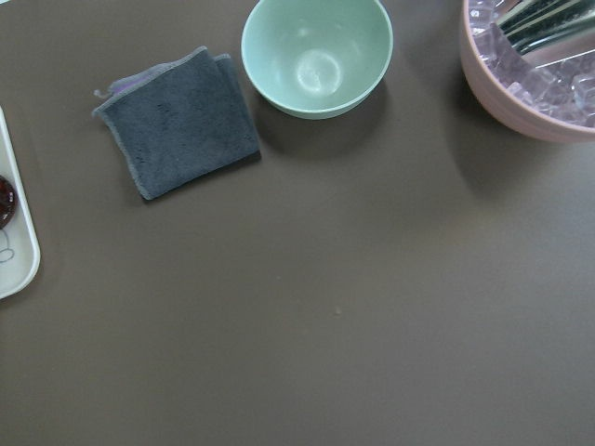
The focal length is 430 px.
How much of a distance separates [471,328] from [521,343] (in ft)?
0.142

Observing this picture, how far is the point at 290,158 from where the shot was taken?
420 mm

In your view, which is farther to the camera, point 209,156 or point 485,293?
point 209,156

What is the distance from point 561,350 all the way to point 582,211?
5.03 inches

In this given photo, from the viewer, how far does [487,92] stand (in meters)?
0.342

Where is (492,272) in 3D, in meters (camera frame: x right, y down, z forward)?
(0.175, 0.046, 0.389)

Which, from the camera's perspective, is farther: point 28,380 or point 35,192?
point 35,192

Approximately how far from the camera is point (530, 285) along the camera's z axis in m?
0.384

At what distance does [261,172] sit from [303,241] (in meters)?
0.079

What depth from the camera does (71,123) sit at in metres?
0.441

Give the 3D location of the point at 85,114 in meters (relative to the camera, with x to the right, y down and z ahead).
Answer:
(-0.220, -0.110, 0.442)

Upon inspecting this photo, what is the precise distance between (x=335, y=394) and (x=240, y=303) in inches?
4.59

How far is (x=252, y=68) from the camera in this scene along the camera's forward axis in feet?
1.269

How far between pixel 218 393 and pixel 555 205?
1.151 ft

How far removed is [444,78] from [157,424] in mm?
422

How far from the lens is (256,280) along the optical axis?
0.400 meters

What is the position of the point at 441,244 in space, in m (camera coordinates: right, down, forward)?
(0.131, 0.021, 0.396)

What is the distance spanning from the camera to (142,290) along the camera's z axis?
0.404 metres

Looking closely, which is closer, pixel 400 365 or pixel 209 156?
pixel 400 365

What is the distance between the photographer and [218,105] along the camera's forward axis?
427 millimetres

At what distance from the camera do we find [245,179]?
419mm
